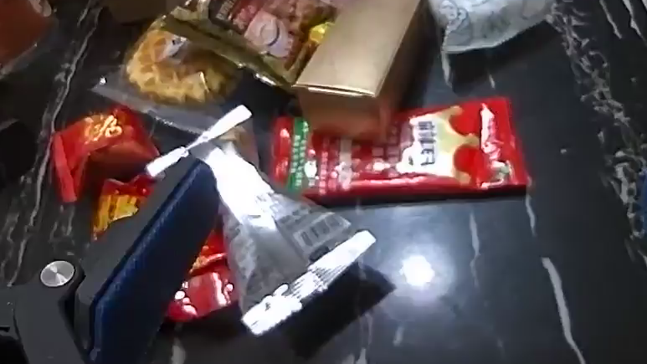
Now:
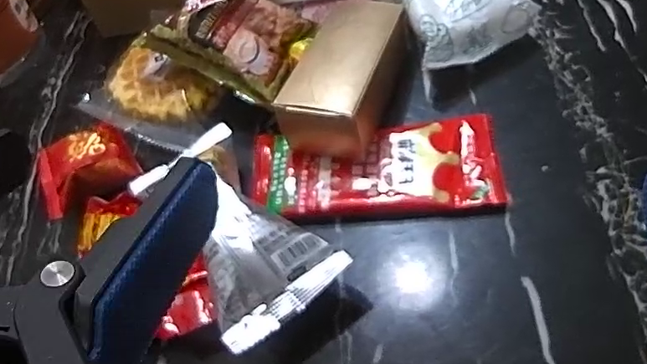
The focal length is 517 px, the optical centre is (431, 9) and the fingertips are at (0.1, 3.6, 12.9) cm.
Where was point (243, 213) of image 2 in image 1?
[265, 192]
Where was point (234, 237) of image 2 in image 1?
[257, 216]
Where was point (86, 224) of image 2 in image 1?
[102, 206]
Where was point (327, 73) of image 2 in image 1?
[348, 55]
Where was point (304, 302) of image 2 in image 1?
[326, 282]
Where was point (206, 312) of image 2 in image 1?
[224, 294]
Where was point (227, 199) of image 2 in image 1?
[249, 179]
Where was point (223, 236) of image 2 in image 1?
[246, 215]
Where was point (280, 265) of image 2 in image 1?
[303, 245]
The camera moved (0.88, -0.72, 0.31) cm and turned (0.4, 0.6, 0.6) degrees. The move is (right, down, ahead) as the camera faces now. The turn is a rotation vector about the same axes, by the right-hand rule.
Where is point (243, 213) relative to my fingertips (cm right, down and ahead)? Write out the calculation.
Same point in image 1: (265, 192)
Lens distortion: too large to triangulate
Estimated depth ~ 20.7 cm
Right of the camera ~ -8.4 cm
Down from the camera ~ 9.1 cm
Offset = (right, down, depth) - fingertips = (-8.4, 9.1, 20.7) - (0.1, 3.6, 12.9) = (-8.5, 5.5, 7.8) cm
Between the fingers? no
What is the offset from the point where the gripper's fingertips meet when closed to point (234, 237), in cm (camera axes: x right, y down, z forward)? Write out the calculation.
Same point in image 1: (257, 216)
Lens distortion: too large to triangulate
Estimated depth ~ 19.7 cm
Right of the camera ~ -8.5 cm
Down from the camera ~ 9.9 cm
Offset = (right, down, depth) - fingertips = (-8.5, 9.9, 19.7) - (0.1, 3.6, 12.9) = (-8.6, 6.3, 6.8) cm
Between the fingers? no
